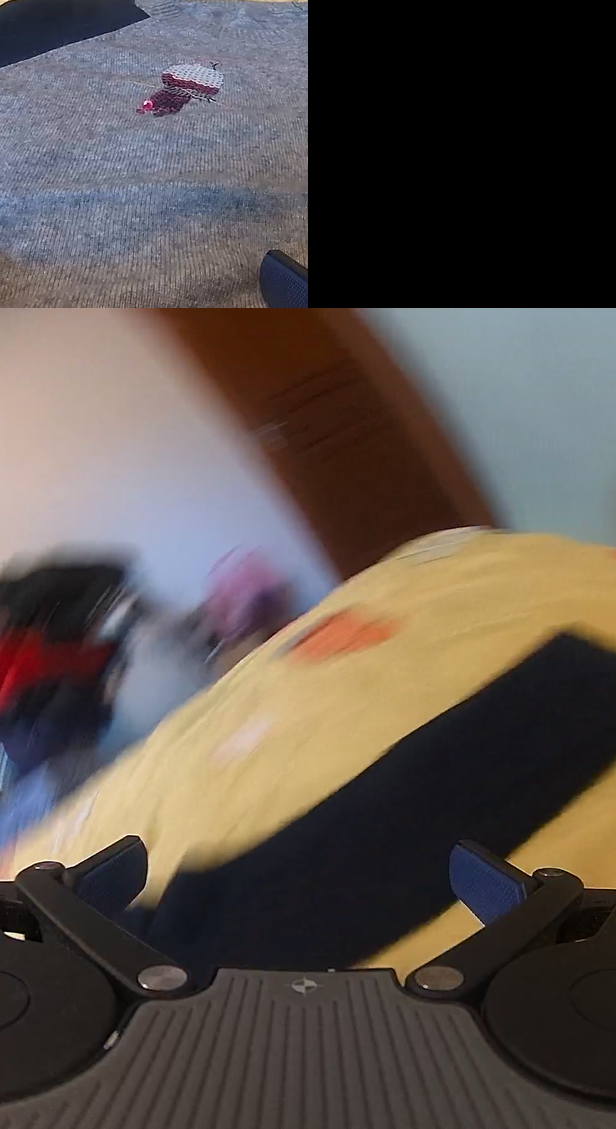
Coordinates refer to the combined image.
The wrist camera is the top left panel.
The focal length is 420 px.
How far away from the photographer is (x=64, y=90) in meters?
0.231

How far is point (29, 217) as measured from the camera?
15.8 cm

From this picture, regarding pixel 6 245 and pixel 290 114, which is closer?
pixel 6 245

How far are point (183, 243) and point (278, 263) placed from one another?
41 mm

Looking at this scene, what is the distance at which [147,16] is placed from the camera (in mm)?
326

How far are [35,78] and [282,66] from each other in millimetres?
162

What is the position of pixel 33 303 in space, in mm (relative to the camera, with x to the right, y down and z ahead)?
(-40, 50, 129)

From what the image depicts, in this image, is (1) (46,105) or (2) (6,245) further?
(1) (46,105)

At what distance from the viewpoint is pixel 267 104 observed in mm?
235

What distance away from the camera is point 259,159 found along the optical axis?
0.192 m

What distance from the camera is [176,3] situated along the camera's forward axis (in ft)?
1.209

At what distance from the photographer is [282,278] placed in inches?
4.64

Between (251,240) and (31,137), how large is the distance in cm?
11.2

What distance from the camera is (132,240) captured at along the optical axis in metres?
0.153

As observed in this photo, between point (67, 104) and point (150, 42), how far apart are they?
0.329ft

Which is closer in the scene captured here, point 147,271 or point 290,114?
point 147,271

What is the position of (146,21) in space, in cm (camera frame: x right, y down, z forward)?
(-0.5, -10.4, 32.0)
